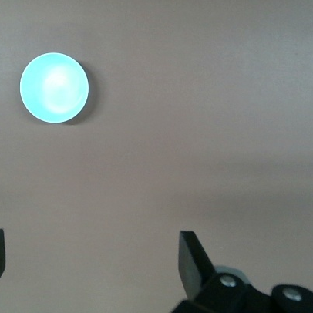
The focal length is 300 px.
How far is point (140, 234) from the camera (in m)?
0.579
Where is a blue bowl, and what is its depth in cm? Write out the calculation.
Location: (54, 88)
Edge pixels: (54, 53), (54, 122)
Apparent span = 122 - 53 = 69 px
Real span ≈ 12.4 cm
Depth = focal length × real span / apparent span = 300 × 12.4 / 69 = 53.9 cm
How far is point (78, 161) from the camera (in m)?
0.570
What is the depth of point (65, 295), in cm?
60.1
